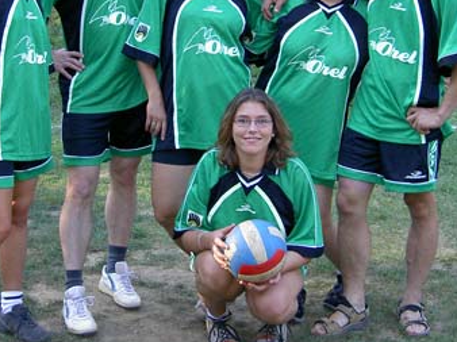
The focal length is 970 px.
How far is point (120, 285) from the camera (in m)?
4.098
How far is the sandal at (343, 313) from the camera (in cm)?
378.0
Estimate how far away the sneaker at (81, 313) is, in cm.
391.0
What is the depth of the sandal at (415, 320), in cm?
388.0
